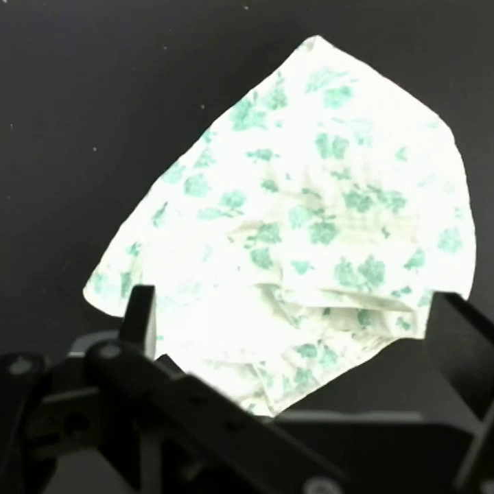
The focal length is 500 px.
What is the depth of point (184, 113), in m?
0.238
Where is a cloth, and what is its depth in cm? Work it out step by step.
Location: (296, 235)
Opposite edges: (182, 367), (435, 114)
Span in the image = √((435 − 182)² + (367 − 114)²) = 358 px
Physical span ≈ 19.3 cm
Depth = focal length × physical span / span in the image = 500 × 19.3 / 358 = 27.0 cm
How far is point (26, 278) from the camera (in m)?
0.283
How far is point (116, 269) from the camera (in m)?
0.262
